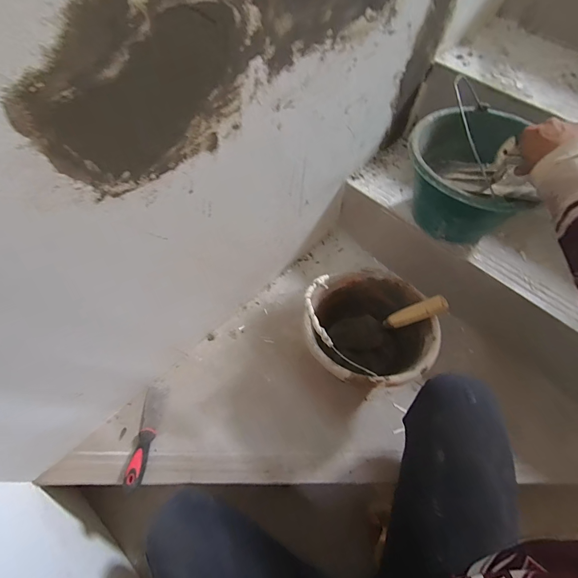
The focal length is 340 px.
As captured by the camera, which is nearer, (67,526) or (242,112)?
(242,112)

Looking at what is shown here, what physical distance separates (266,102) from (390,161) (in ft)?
1.57

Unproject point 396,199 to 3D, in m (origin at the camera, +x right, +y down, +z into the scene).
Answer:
(0.254, -0.212, 0.795)

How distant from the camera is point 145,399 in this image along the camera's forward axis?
73.9cm

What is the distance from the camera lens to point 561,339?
2.084ft

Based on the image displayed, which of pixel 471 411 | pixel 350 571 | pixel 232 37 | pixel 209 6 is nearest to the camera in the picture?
pixel 209 6

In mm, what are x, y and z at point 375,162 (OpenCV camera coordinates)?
(221, -320, 853)

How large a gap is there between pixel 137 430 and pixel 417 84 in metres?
1.00

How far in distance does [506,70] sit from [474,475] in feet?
2.73

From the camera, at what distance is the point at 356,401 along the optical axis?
0.73 metres

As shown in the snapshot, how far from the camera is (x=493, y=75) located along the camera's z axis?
74.3cm

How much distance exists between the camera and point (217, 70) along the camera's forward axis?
395 millimetres

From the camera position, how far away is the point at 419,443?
54.2cm

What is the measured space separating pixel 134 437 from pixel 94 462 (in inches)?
3.40

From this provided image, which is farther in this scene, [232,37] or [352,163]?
[352,163]

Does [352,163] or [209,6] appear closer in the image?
[209,6]

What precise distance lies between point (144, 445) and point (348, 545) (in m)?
0.48

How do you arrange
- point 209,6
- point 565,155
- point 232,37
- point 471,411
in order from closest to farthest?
point 209,6 < point 232,37 < point 565,155 < point 471,411

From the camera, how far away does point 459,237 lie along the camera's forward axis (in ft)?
2.26

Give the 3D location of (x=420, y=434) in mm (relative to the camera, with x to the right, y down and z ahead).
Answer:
(213, 235, 544)

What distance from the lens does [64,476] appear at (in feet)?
2.19

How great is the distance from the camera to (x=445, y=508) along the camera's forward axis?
48.7 cm

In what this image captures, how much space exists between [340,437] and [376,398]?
11.8cm
